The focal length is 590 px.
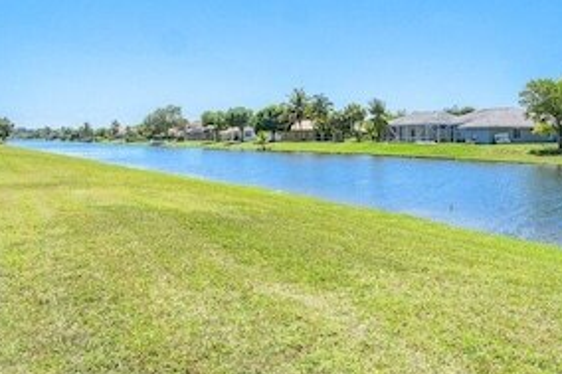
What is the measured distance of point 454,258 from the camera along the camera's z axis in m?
9.08

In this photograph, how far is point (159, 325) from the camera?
572 centimetres

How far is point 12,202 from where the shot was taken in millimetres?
14647

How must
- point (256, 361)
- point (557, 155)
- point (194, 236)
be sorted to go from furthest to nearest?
point (557, 155)
point (194, 236)
point (256, 361)

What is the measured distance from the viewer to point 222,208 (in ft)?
47.2

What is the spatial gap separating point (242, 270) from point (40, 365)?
340cm

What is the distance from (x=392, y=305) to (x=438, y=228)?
22.8ft

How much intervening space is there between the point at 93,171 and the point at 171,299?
24.4 meters

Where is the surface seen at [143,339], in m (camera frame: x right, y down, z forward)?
(-1.23, 1.37, 5.38)

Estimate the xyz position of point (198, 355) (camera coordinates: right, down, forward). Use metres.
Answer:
(-0.68, 1.41, 5.02)

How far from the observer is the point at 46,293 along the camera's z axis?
265 inches

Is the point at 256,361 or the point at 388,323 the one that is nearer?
the point at 256,361

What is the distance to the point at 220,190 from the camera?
20090mm

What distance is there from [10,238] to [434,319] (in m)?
7.13

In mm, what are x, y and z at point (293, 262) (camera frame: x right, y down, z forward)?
(198, 1074, 8452)

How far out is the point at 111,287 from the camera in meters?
6.95

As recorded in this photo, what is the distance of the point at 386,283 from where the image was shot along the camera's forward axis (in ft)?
24.1

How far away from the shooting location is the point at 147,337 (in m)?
5.43

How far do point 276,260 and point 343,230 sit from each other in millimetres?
3357

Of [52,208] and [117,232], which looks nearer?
[117,232]

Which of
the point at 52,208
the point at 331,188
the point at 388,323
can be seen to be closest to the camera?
the point at 388,323

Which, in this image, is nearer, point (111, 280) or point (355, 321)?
point (355, 321)

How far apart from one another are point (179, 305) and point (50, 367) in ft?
5.59
